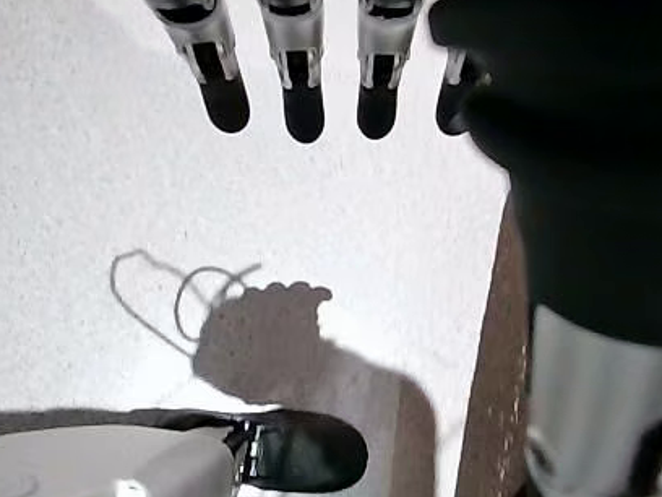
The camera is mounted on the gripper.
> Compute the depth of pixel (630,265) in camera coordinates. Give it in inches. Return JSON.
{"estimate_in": 2.6}
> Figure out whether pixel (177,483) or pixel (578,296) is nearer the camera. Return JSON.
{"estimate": "pixel (578,296)"}
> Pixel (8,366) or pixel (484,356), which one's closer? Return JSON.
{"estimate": "pixel (8,366)"}
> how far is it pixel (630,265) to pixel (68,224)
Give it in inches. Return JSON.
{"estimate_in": 20.2}
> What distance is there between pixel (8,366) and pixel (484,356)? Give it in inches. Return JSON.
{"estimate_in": 18.0}
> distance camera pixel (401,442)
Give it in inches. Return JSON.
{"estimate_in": 19.3}
